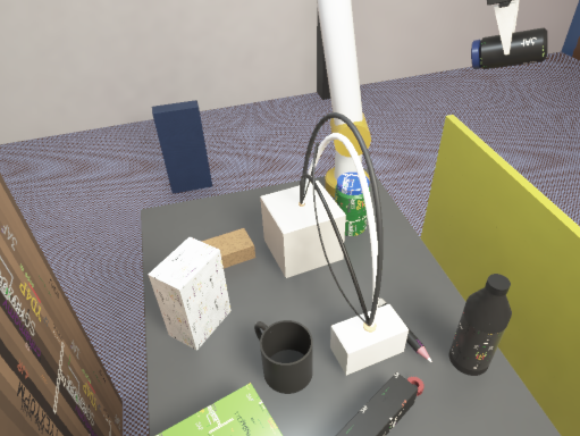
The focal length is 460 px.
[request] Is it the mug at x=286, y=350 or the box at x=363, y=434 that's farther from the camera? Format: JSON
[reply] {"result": "mug"}
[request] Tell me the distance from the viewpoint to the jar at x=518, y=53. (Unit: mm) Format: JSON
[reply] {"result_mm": 890}
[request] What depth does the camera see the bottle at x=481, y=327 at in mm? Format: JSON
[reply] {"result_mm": 659}
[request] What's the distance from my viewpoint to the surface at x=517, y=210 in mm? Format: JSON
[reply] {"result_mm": 966}
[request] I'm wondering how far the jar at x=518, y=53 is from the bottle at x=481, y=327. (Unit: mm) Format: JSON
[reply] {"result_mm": 549}
